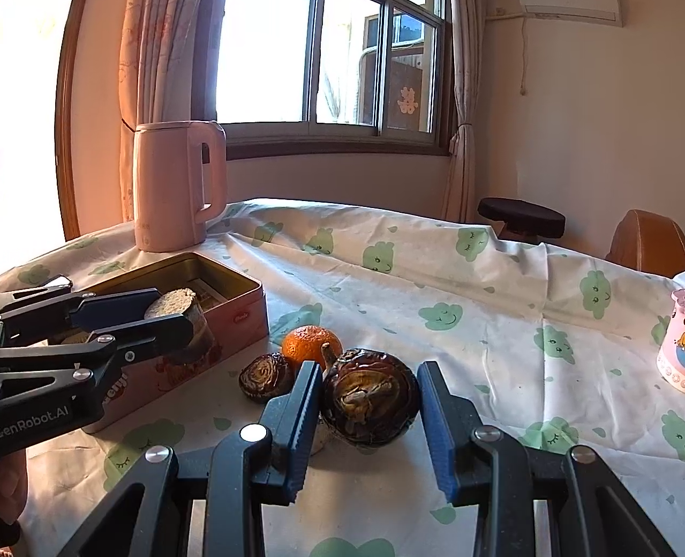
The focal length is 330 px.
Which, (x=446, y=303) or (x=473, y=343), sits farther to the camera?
(x=446, y=303)

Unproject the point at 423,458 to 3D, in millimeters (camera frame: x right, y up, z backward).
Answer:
(48, -110, -175)

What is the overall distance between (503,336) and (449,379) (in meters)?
0.10

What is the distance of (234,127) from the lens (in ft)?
4.06

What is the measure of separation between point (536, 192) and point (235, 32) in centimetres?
220.2

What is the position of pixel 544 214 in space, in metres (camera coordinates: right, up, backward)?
(1.248, 0.405, -1.739)

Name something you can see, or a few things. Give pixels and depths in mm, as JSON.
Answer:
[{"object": "dark wrinkled fruit", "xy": [370, 398], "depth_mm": 102}]

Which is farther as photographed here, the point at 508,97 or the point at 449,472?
the point at 508,97

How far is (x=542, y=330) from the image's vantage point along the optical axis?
0.30 m

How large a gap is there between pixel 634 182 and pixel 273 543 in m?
2.53

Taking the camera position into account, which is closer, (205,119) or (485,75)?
(205,119)

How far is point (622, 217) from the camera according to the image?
1.62 metres

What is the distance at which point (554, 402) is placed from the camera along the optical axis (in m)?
0.20

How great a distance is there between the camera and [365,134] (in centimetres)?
177.3

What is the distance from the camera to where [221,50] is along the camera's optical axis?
3.552 ft

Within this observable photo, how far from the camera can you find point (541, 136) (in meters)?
1.93

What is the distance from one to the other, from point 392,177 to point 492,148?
1.02 m

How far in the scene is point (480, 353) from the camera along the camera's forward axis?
267 mm
